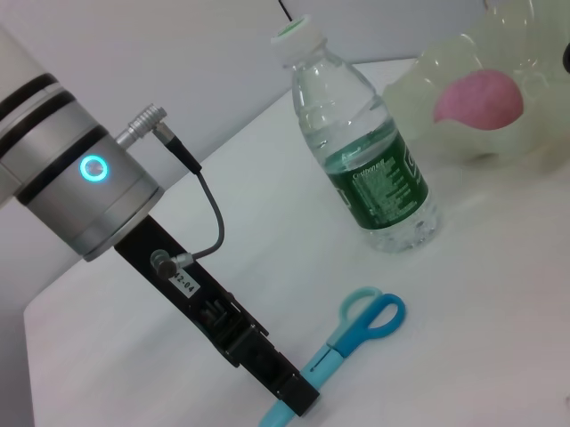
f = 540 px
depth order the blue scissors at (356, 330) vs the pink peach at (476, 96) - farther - The pink peach
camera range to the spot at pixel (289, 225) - 21 inches
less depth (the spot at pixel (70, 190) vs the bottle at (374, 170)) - The spot at pixel (70, 190)
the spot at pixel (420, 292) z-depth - 14 inches
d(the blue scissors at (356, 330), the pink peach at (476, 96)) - 8 inches
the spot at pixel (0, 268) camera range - 31 inches
